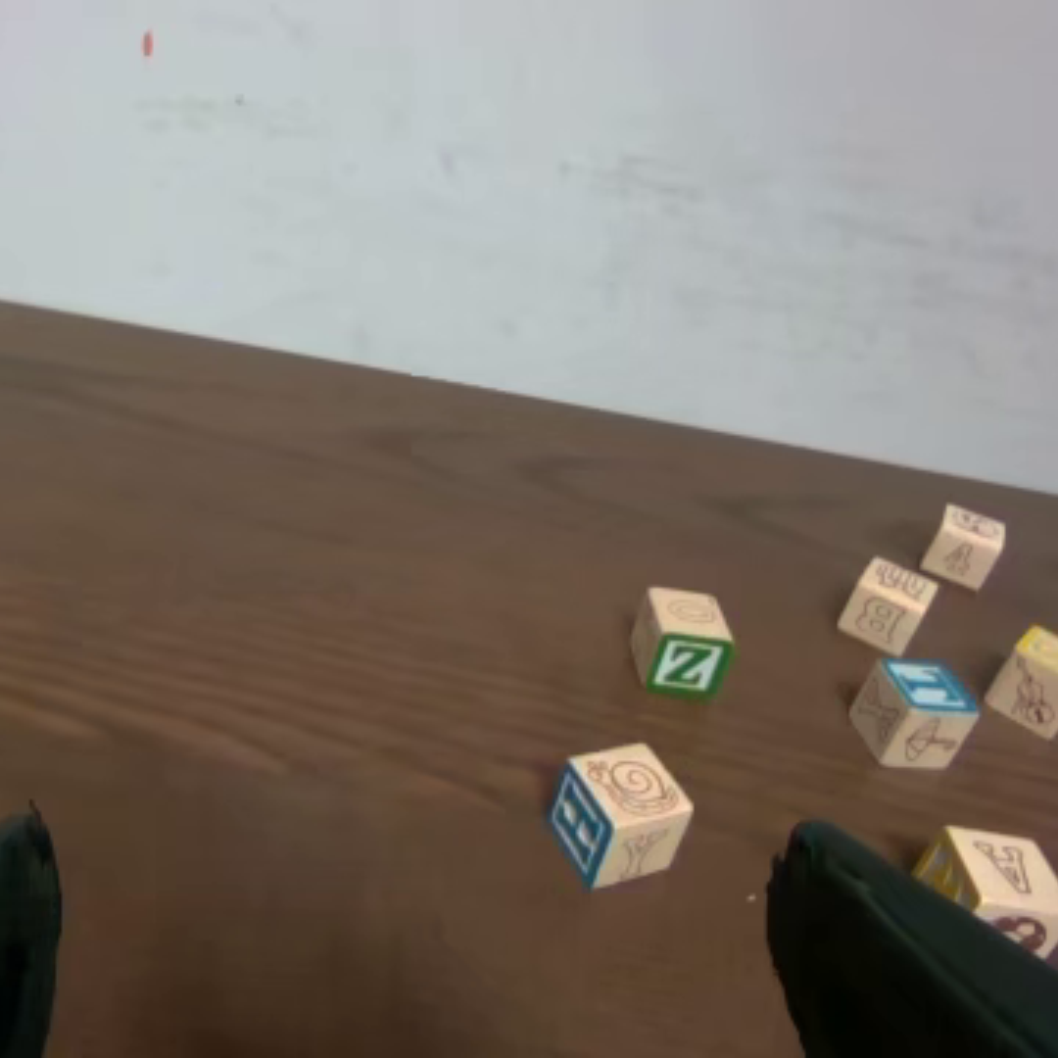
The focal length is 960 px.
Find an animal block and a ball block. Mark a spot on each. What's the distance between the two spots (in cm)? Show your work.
Animal block: pixel (988, 871), depth ≈ 29.0 cm
Ball block: pixel (912, 709), depth ≈ 35.0 cm
Offset across the image ≈ 3.9 cm
Depth offset = 35.0 − 29.0 = 6.0 cm
Total distance = √(offset across the image² + depth offset²) = √(3.9² + 6.0²) = 7.2 cm
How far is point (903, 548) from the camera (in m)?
0.517
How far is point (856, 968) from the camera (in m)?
0.078
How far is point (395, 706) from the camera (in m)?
0.350
